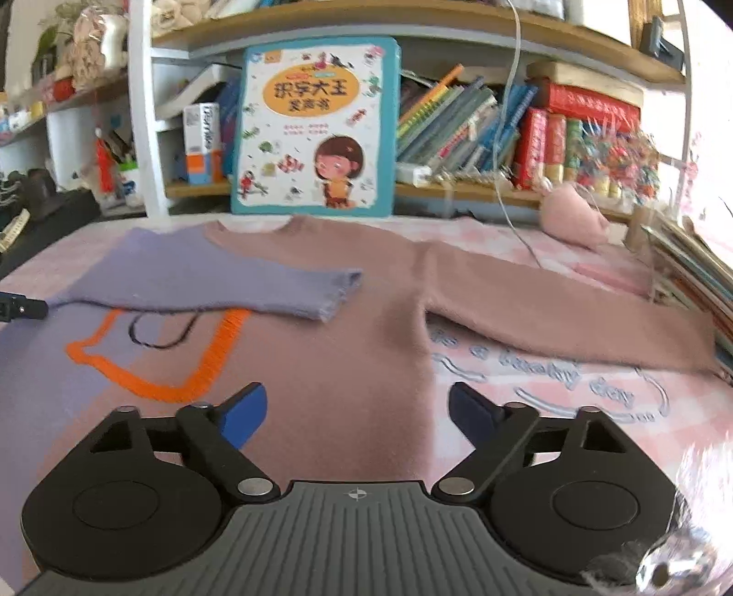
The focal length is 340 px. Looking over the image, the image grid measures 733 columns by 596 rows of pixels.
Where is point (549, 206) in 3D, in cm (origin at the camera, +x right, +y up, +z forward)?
(27.0, 13.5, 40.5)

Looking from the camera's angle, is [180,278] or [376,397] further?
[180,278]

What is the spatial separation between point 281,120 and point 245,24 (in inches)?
7.50

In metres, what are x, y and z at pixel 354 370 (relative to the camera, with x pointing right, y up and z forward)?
(0.000, -0.039, 0.198)

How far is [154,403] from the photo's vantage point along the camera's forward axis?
6.64 inches

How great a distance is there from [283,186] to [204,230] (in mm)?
140

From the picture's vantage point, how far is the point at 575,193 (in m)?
0.387

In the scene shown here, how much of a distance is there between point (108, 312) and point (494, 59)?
0.715m

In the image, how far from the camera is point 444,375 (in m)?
0.205

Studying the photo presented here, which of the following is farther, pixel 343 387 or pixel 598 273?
pixel 598 273

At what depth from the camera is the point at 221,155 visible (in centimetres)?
53.6

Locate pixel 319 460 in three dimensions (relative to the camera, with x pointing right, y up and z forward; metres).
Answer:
(-0.016, -0.073, 0.148)

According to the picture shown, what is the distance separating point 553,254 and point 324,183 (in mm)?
323

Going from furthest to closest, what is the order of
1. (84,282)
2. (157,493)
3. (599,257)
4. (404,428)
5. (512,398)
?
(599,257) > (84,282) > (512,398) > (404,428) > (157,493)

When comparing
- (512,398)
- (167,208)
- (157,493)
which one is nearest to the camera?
(157,493)

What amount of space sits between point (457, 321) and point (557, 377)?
8.1 cm

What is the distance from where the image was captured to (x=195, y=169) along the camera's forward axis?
509mm

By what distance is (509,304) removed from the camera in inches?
10.55

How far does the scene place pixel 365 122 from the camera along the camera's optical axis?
438mm

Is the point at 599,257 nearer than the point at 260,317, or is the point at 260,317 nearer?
the point at 260,317

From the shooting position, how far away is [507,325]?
0.781ft

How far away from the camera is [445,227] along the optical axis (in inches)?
16.90

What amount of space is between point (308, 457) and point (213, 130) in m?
0.554
